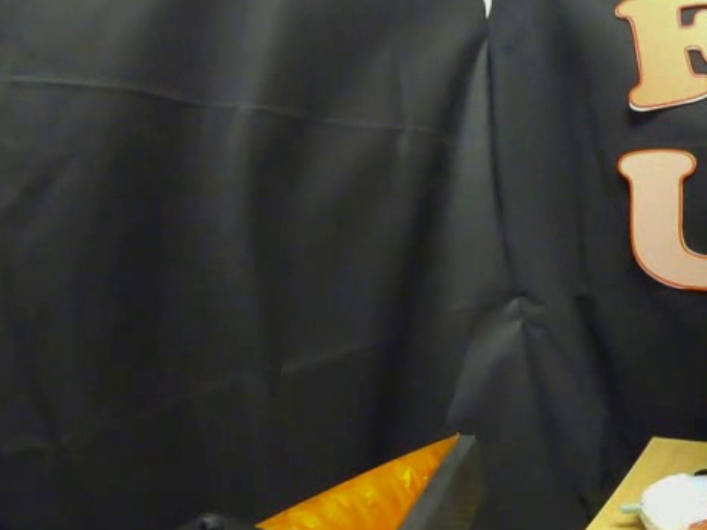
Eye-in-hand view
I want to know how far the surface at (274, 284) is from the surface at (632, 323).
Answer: approx. 736 mm
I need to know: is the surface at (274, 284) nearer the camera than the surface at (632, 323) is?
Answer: yes
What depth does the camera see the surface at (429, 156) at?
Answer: approx. 905 mm
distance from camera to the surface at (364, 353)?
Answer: approx. 779 mm
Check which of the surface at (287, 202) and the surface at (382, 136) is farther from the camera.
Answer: the surface at (382, 136)
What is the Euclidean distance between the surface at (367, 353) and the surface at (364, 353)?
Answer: approx. 7 mm
